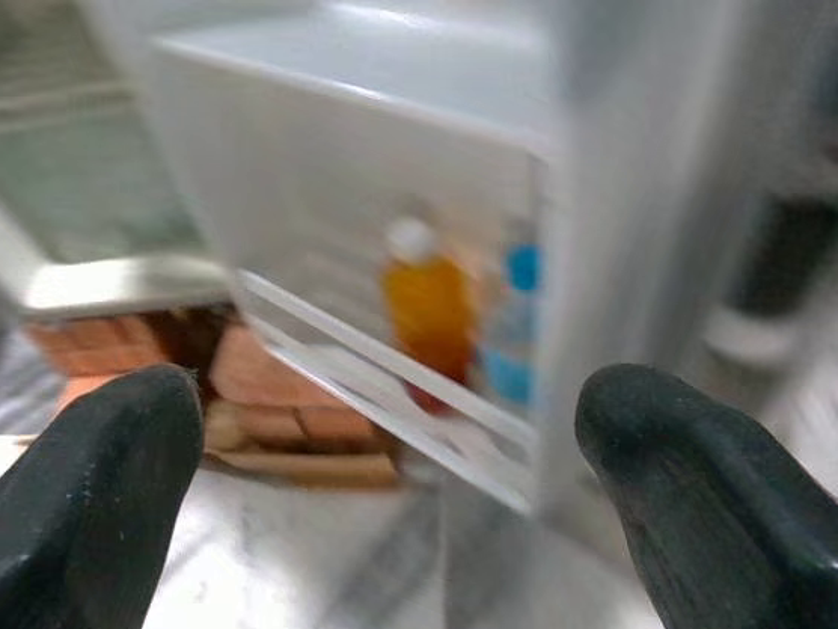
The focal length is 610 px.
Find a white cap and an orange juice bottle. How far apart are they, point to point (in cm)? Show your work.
White cap: at (410, 237), depth ≈ 44.2 cm
Orange juice bottle: at (424, 285), depth ≈ 45.9 cm
Difference in the image plane ≈ 3.5 cm
Depth difference = 45.9 - 44.2 = 1.7 cm
Distance = √(difference in the image plane² + depth difference²) = √(3.5² + 1.7²) = 3.9 cm
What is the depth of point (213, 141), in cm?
47.9
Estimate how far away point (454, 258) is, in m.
0.45
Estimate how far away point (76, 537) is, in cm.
6.0
